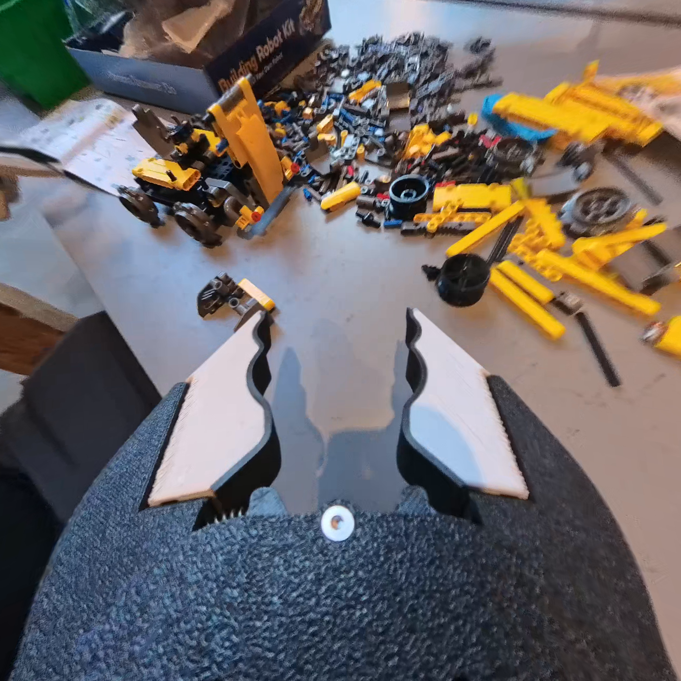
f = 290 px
### From this vantage point, how far off is the tabletop @ <332, 265>?
9.1 in

### Looking at this photo, what's the depth of pixel <23, 220>?
66.4 in

### Of the two, pixel <67, 466> and pixel <592, 308>, which one is farther back?
Pixel <67, 466>

### Not the pixel distance, the real one: how far is pixel <592, 308> from the tabletop @ <332, 265>?
7.0 in

### Of pixel <255, 54> and pixel <45, 296>, which one is farther from the camera?
Pixel <45, 296>

### How far does pixel <426, 218> lie from the point of view of this shot?
8.9 in

